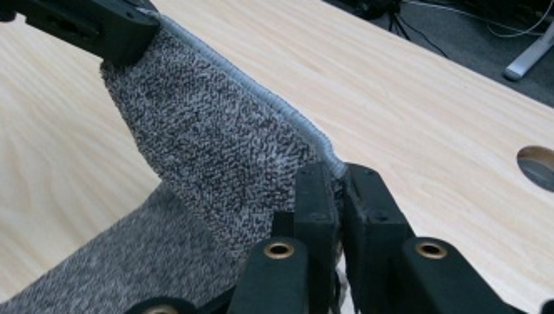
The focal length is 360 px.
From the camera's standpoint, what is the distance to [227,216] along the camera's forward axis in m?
0.125

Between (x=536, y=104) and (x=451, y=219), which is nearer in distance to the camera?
(x=451, y=219)

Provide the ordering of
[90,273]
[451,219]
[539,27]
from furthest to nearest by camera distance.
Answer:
[539,27]
[451,219]
[90,273]

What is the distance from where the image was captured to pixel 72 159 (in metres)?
0.265

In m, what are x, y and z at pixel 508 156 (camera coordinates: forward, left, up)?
(0.278, -0.186, 0.001)

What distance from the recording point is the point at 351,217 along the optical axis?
84mm

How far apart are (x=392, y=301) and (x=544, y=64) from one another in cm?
184.7

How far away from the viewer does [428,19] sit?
1.673 metres

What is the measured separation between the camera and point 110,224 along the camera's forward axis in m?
0.231

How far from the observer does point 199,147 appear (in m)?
0.139

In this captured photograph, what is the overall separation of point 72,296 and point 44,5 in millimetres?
145

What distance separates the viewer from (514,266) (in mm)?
218

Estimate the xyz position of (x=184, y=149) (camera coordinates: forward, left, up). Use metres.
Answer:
(0.142, 0.035, 0.003)

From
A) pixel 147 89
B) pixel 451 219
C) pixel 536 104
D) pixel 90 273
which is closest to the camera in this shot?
pixel 147 89

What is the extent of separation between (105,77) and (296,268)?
0.441 ft

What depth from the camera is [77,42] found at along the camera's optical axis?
0.467 feet

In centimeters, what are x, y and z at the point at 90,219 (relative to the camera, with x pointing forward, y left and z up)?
(23.3, 11.6, -3.9)

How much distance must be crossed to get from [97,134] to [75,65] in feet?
0.308

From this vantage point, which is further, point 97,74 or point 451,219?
point 97,74

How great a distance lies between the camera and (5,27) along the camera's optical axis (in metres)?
0.368

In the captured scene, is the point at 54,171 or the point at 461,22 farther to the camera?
the point at 461,22

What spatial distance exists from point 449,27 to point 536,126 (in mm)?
1558

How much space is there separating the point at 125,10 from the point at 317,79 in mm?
216
